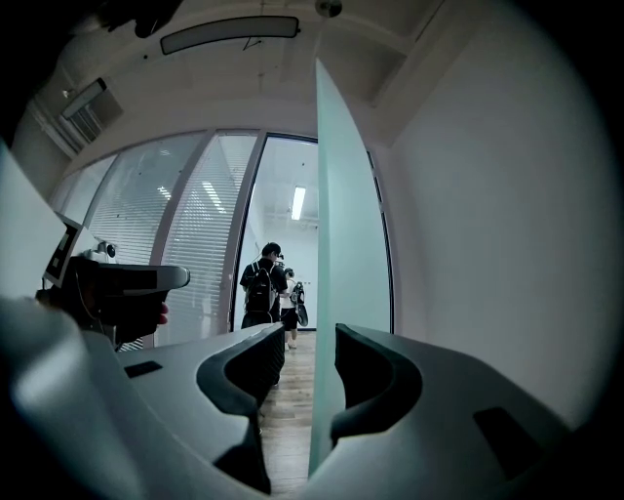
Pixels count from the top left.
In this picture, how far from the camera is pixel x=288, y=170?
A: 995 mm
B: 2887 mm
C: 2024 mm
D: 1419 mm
B

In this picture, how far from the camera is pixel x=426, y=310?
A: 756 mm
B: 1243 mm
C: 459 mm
A

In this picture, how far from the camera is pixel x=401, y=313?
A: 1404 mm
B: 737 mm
B

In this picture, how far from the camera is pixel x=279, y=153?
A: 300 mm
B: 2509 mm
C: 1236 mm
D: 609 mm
B

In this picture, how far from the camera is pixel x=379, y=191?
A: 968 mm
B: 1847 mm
A

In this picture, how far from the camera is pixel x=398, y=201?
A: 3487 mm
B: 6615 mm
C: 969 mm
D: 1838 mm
C

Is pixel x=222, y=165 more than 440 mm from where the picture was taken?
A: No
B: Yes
B

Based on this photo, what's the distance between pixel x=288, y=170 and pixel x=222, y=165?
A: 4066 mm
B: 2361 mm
B

